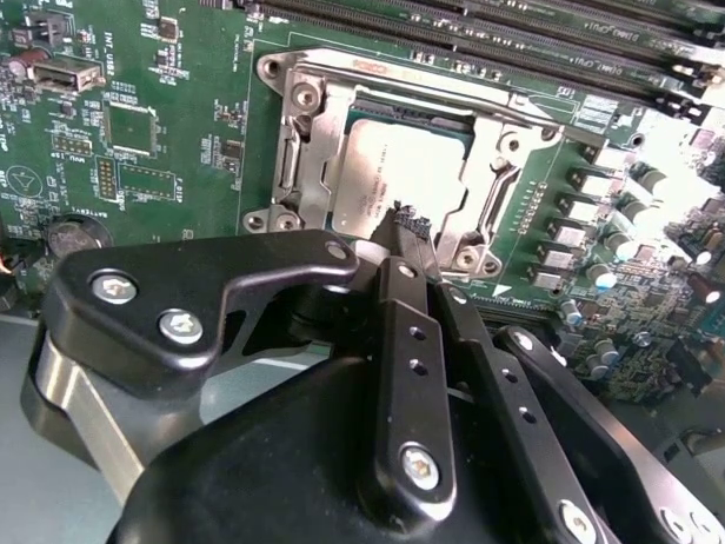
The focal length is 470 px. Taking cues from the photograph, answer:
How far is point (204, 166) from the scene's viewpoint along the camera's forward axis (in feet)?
0.54

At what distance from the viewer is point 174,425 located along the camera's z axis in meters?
0.07

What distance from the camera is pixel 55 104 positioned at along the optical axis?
15.4 cm

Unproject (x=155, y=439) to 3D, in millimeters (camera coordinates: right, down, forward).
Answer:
(-29, 24, 66)

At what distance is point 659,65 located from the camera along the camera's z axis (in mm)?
142

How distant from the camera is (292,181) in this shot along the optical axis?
161mm

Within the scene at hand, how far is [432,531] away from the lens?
0.205 feet

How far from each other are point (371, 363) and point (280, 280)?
2.6 centimetres

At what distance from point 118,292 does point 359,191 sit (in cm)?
10.2

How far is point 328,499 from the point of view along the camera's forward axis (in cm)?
6.1

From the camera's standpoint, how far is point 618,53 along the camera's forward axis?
0.461 ft

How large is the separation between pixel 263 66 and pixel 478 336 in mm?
105

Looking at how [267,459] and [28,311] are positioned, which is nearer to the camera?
[267,459]

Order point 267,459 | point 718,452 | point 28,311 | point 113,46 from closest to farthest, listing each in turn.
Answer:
point 267,459, point 113,46, point 718,452, point 28,311

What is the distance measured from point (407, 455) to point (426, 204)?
0.11 m

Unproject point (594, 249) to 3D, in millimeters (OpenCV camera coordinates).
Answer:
(92, -9, 183)

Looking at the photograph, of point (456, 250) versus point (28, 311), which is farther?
point (28, 311)

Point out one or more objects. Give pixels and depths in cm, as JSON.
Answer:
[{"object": "cpu cover", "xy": [463, 97], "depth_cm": 14.9}]
